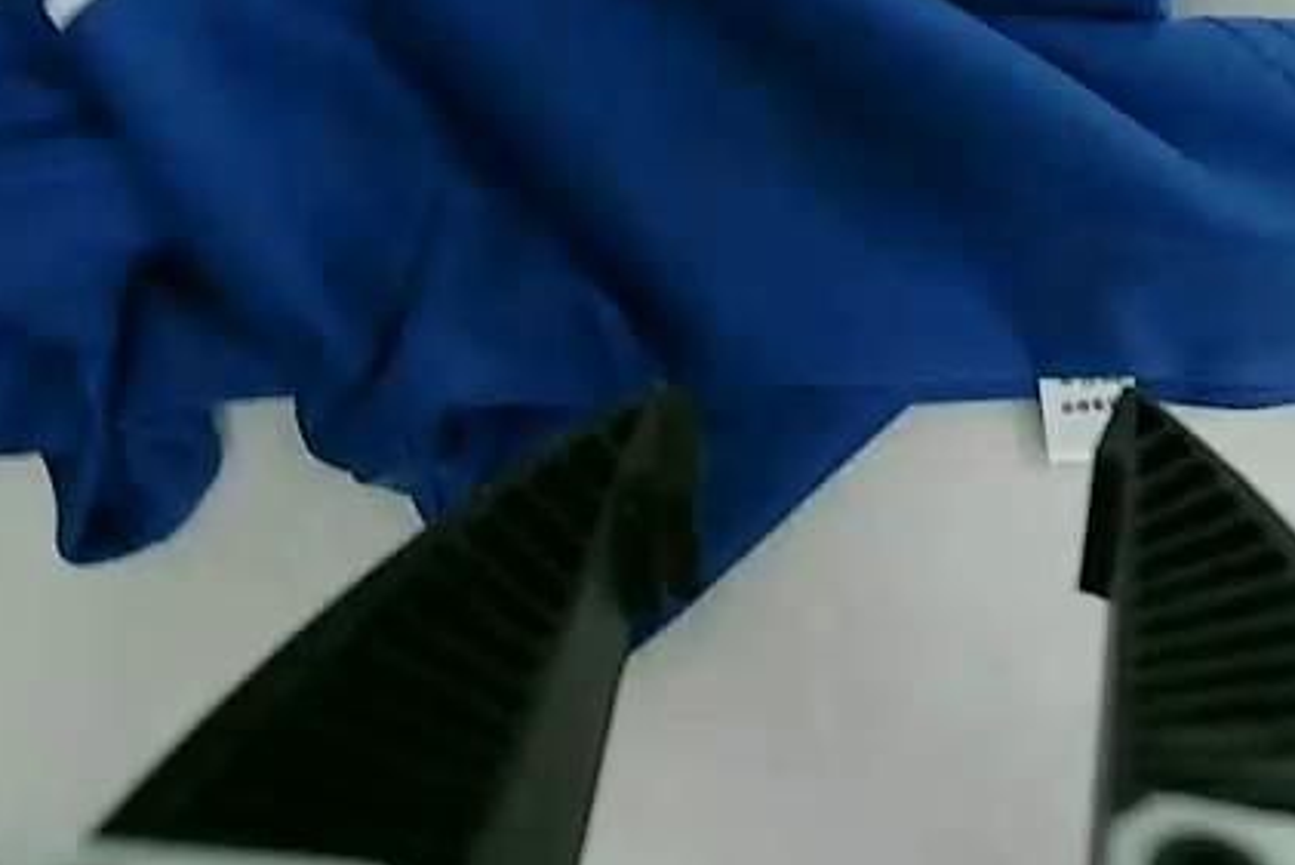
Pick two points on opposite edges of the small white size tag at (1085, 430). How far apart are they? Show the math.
Physical span ≈ 1.2 cm
Endpoints: (1085, 380), (1085, 460)
Span in pixels = 460 − 380 = 80 px
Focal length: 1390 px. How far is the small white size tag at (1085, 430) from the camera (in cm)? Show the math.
Depth = focal length × physical span / span in pixels = 1390 × 1.2 / 80 = 20.9 cm
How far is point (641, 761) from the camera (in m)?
0.215
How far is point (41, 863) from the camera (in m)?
0.074
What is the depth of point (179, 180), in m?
0.214
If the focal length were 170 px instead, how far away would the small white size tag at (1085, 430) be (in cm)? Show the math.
Depth = focal length × physical span / span in pixels = 170 × 1.2 / 80 = 2.5 cm
